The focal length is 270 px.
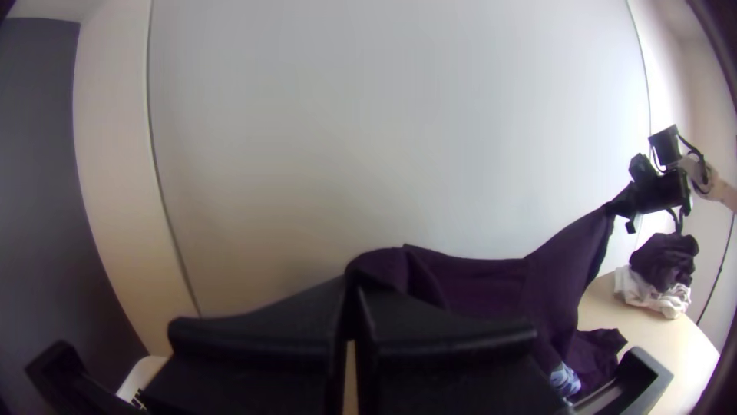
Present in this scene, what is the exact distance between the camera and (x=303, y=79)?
53.2 centimetres

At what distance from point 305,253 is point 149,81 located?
67.1cm

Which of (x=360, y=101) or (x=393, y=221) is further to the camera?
(x=393, y=221)

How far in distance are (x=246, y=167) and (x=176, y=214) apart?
0.938 feet

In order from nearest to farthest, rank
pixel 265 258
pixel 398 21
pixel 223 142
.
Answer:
pixel 398 21
pixel 223 142
pixel 265 258

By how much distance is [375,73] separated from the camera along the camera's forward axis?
526 millimetres

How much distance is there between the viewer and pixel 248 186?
0.615 m

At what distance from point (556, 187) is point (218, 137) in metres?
0.945

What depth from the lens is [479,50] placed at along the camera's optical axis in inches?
19.60

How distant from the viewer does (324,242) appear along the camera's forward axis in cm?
65.9

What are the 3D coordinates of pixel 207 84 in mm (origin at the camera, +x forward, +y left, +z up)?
(528, 350, 316)

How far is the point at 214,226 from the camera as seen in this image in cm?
65.5

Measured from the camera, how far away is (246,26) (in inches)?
19.02

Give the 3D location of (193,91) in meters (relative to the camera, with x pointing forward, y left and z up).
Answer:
(0.532, 0.394, 0.306)

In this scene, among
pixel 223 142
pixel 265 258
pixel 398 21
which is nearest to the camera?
pixel 398 21

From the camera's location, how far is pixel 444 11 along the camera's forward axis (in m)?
0.468

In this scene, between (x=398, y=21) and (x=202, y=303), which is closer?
(x=398, y=21)

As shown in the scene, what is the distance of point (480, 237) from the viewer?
25.80 inches

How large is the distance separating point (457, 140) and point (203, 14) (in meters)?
0.732

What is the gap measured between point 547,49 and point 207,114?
93.2 centimetres

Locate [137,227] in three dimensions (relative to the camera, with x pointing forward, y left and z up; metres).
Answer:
(0.674, 0.712, -0.048)

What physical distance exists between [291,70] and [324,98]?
0.104 metres

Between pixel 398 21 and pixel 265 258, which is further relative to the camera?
pixel 265 258
